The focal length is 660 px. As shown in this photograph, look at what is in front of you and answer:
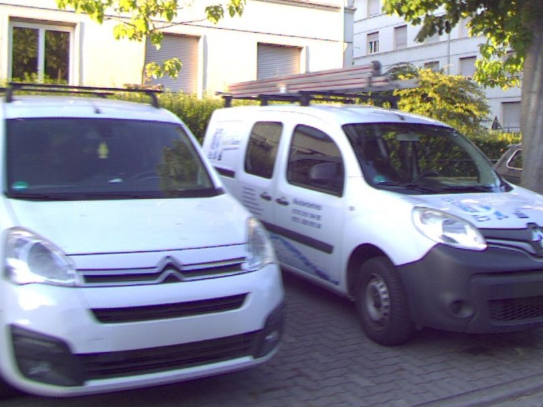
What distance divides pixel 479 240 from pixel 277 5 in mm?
15491

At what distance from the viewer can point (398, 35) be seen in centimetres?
4937

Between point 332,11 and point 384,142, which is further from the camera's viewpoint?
point 332,11

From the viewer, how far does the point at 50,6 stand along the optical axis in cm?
1582

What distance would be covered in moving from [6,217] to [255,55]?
15952 millimetres

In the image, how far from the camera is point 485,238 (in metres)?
4.58

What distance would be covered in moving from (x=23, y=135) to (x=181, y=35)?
1309 cm

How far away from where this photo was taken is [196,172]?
4.76 meters

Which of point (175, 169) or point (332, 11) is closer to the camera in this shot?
point (175, 169)

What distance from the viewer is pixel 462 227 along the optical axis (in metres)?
4.68

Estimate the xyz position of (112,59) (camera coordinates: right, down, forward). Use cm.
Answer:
(-410, -357, 1671)

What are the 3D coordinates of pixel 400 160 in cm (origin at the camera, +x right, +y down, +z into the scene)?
(137, -44, 694)

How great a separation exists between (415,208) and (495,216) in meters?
0.57

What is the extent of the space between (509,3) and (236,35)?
10665mm

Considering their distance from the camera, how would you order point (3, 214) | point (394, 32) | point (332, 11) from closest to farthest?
1. point (3, 214)
2. point (332, 11)
3. point (394, 32)

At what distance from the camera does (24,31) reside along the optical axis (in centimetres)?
1908

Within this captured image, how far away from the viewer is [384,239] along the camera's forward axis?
15.6 feet

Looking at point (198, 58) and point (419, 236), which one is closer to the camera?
point (419, 236)

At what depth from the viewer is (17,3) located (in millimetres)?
15434

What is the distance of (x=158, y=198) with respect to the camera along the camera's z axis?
13.6 feet

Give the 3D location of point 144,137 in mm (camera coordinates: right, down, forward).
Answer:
(-1101, -553, 5687)

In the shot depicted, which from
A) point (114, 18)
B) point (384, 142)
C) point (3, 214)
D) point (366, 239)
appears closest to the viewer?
point (3, 214)

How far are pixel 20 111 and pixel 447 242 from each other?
3.20m
